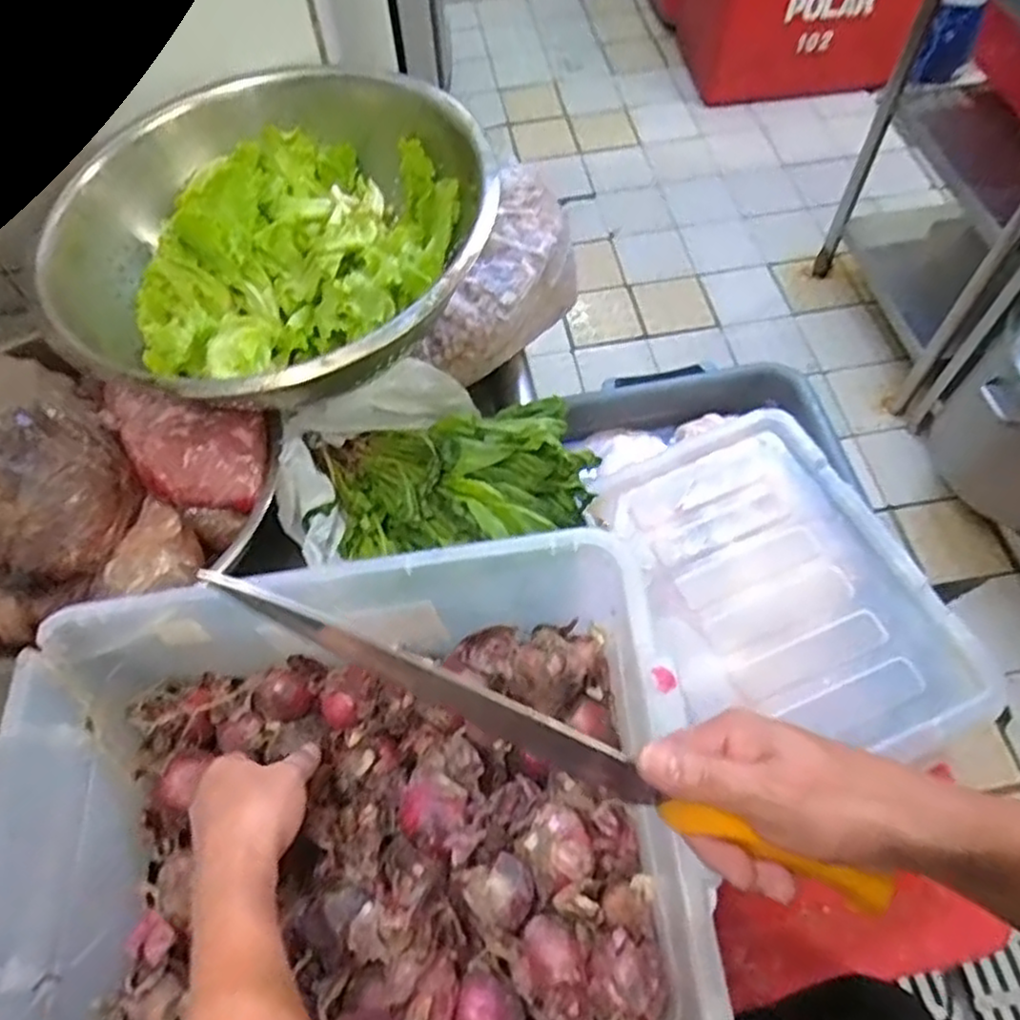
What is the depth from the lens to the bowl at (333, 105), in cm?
60.5
